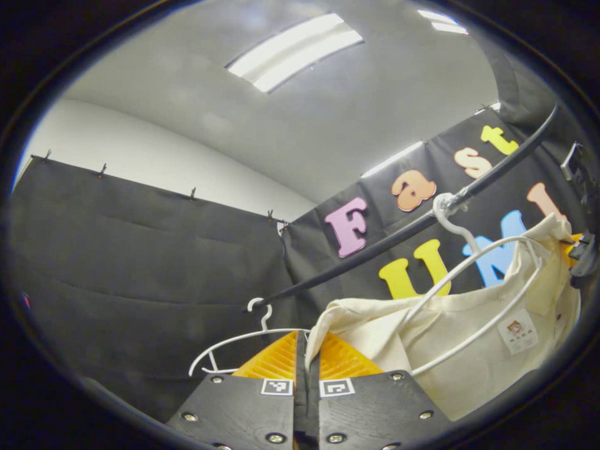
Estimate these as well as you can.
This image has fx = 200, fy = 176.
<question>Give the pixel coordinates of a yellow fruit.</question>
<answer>I don't see a yellow fruit.</answer>
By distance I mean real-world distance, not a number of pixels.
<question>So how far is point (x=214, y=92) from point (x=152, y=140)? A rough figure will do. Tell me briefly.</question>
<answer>I'd say 740 millimeters.</answer>
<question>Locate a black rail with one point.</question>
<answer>(x=406, y=228)</answer>
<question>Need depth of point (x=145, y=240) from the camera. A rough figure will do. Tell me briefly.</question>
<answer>It's 718 millimeters away.</answer>
